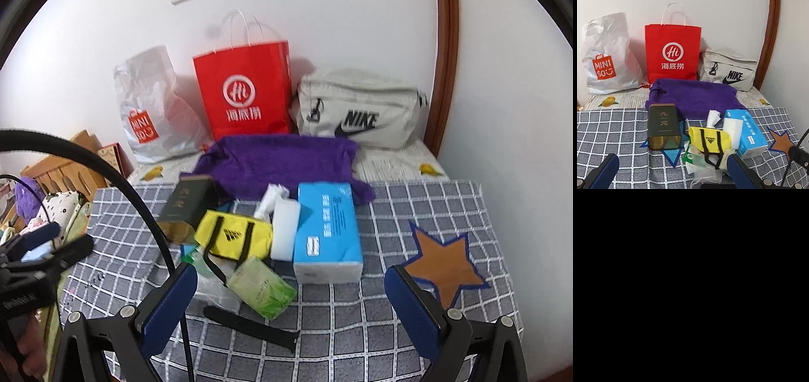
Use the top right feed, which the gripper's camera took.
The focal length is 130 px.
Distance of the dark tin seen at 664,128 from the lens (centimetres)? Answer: Around 29 centimetres
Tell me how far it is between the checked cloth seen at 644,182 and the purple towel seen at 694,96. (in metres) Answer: Around 0.38 metres
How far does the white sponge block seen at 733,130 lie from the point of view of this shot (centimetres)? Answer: Around 32 centimetres
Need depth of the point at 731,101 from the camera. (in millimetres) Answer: Around 528 millimetres
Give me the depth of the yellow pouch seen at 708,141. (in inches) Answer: Around 12 inches
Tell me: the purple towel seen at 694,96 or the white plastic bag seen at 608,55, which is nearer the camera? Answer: The white plastic bag
